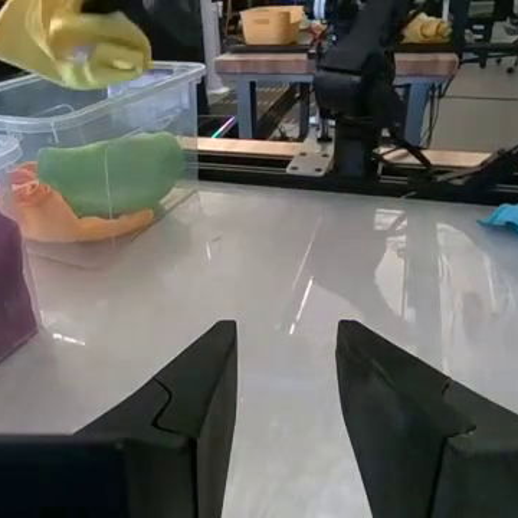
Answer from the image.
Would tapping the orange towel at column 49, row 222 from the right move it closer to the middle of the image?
No.
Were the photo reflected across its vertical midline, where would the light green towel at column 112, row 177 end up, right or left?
Right.
